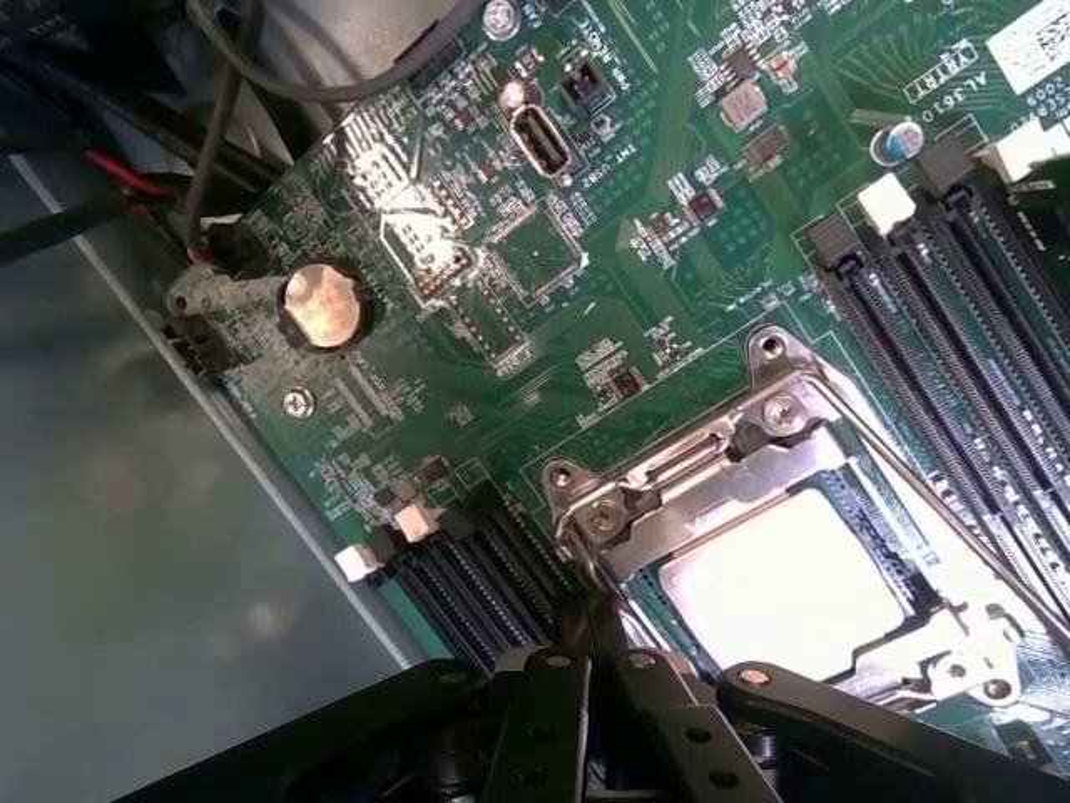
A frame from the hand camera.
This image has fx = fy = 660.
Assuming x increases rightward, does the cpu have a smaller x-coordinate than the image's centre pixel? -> no
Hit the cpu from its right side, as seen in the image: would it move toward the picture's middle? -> yes
